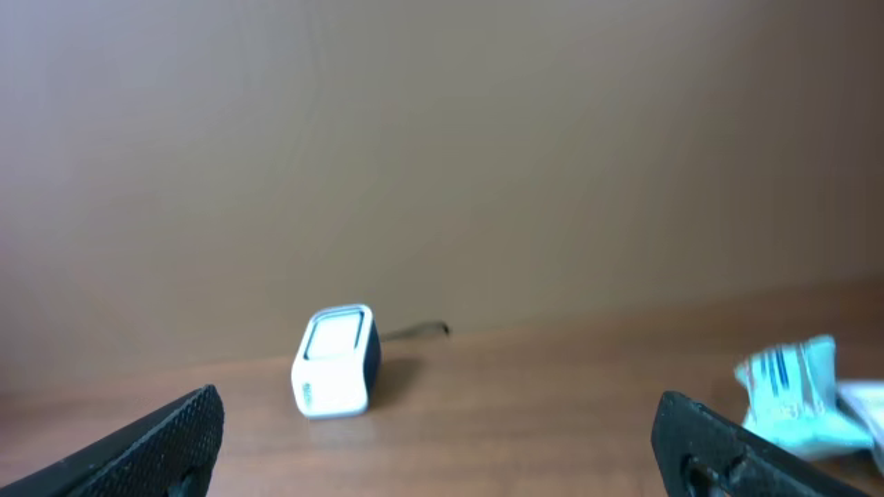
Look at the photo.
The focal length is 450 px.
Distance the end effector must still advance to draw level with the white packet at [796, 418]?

About 0.170 meters

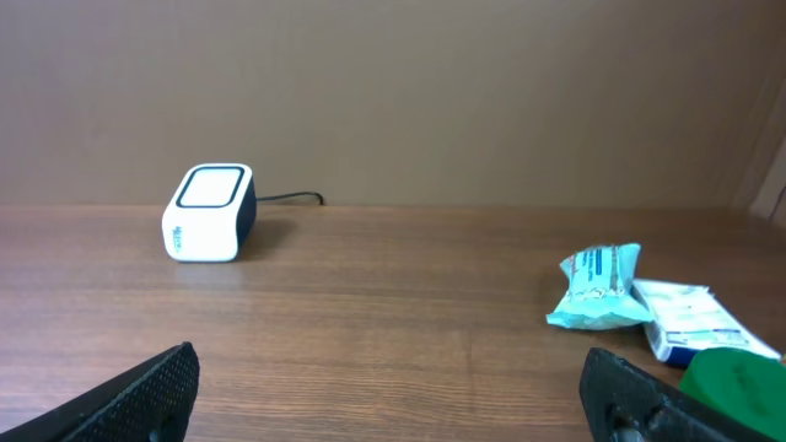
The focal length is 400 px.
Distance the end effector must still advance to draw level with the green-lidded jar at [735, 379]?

About 0.090 meters

